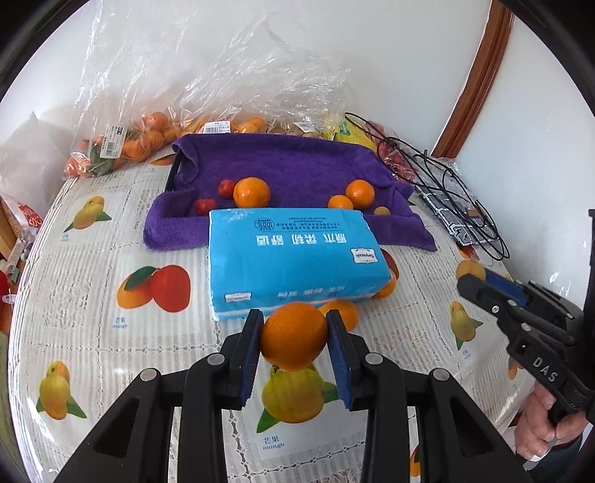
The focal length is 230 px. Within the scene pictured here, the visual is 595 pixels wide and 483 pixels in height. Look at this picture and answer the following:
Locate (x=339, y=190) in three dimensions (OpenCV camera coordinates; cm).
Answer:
(6.9, -10.4, 34.2)

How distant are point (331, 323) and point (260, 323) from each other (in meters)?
0.033

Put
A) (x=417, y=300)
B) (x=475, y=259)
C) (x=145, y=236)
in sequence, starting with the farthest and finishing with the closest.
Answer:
1. (x=475, y=259)
2. (x=417, y=300)
3. (x=145, y=236)

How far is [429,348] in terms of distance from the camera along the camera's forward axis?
8.54 inches

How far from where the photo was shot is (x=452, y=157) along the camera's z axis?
1.847 ft

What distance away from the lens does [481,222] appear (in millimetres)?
422

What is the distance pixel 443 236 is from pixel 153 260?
440 mm

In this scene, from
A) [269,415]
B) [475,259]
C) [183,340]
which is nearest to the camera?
[269,415]

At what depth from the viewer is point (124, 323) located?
6.55 inches

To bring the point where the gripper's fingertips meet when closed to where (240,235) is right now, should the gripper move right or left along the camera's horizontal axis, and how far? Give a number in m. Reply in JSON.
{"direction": "left", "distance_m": 0.043}

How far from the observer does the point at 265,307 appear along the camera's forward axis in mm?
183

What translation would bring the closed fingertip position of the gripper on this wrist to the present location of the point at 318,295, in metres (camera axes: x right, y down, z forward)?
(0.020, -0.003, 0.056)

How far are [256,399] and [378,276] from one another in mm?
147

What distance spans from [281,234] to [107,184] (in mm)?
313

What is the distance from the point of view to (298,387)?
6.76 inches

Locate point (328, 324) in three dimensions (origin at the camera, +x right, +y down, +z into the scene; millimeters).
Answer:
(16, 32, 104)

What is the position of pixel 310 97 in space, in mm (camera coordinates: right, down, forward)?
(29, -300, 354)

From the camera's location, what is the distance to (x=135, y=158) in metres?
0.291

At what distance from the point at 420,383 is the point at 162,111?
1.613 ft

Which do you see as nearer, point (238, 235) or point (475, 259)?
point (238, 235)

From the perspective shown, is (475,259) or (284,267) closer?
(284,267)

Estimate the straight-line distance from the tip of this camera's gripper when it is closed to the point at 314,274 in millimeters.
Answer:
51

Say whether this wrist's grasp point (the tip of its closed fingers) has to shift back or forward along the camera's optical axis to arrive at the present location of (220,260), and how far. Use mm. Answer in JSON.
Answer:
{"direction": "forward", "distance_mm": 33}

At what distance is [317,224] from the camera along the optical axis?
20.3 cm

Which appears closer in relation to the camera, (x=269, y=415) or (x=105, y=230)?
(x=269, y=415)

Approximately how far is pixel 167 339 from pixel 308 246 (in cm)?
14.9

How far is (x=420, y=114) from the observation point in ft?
1.604
